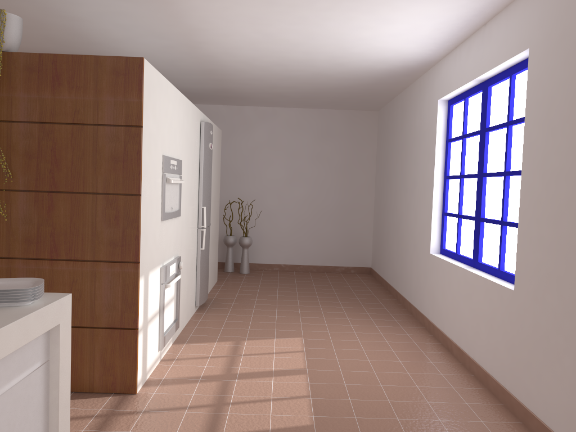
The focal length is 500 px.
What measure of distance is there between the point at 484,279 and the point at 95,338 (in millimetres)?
2557

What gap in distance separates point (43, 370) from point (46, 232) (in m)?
1.21

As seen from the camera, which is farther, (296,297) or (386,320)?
(296,297)

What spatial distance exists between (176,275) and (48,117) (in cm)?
160

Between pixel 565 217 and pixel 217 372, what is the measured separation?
2.33 m

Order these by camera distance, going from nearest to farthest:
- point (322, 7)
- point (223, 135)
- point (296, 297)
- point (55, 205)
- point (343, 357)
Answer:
point (55, 205) → point (322, 7) → point (343, 357) → point (296, 297) → point (223, 135)

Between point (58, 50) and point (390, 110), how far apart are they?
4073 millimetres

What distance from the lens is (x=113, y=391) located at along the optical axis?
300cm

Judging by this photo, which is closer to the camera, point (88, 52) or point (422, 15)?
point (422, 15)

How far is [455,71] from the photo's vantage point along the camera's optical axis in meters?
4.18

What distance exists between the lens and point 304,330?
4.49 metres

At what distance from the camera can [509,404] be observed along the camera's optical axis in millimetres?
2975

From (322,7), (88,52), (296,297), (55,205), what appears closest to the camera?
(55,205)

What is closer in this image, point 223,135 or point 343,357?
point 343,357

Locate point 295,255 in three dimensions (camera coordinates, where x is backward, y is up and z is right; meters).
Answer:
(-7.71, -0.60, 0.11)

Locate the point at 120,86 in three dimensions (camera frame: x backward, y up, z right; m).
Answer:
(-2.90, 0.75, -0.98)

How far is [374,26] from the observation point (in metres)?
3.72

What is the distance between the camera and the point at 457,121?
4.64 metres

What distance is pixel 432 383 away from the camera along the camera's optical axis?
334 cm

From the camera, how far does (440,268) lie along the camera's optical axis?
439 centimetres

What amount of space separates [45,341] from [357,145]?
245 inches

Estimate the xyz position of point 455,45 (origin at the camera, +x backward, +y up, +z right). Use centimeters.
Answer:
(-412, 140, 138)

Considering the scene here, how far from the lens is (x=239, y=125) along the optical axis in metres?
7.59
